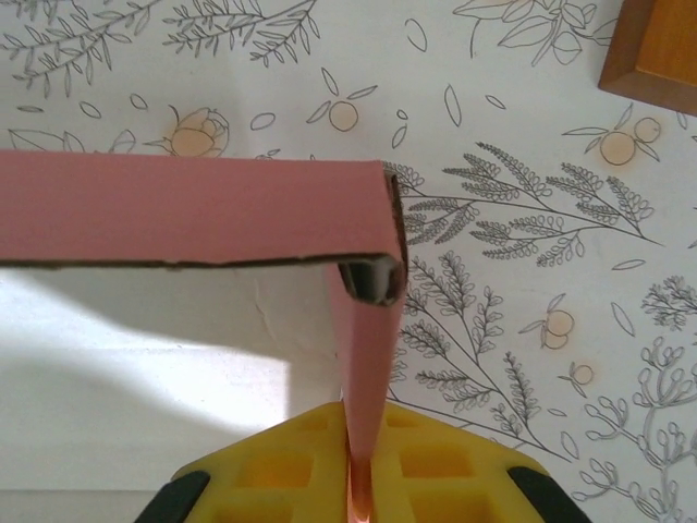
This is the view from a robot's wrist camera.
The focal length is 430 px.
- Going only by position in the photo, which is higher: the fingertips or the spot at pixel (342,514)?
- The fingertips
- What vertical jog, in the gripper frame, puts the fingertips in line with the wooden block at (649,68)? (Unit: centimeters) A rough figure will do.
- Up by 7 centimeters
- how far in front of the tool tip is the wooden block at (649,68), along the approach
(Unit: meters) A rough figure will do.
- ~0.06 meters
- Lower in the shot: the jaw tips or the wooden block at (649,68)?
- The jaw tips
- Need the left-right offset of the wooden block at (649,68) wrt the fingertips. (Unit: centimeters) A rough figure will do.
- Right by 8 centimeters
